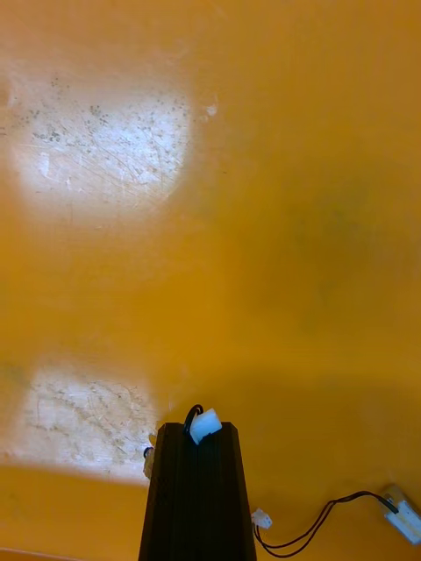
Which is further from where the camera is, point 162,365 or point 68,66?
point 162,365

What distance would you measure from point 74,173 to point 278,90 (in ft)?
0.265

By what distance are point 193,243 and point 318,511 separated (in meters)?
0.136

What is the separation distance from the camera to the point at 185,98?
123mm

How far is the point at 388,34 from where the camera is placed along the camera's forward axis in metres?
0.116

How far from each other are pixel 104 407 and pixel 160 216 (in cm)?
8.7

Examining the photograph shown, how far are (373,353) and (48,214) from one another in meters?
0.141

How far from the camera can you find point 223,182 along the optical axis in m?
0.129

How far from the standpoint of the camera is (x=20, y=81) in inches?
4.91

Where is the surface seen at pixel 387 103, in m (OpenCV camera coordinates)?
(0.065, -0.059, 0.120)

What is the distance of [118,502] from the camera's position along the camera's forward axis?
162 mm

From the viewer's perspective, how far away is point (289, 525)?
0.158m

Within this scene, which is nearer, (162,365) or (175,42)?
(175,42)

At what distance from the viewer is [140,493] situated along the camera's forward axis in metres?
0.160

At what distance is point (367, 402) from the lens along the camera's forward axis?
0.472 ft

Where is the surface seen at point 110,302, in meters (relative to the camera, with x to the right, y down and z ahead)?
(-0.038, 0.013, 0.141)

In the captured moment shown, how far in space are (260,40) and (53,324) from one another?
5.28 inches

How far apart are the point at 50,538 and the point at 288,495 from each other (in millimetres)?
119

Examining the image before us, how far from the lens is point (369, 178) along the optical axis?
0.413 ft

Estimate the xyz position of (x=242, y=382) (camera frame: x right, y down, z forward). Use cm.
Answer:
(1.7, 4.7, 14.5)
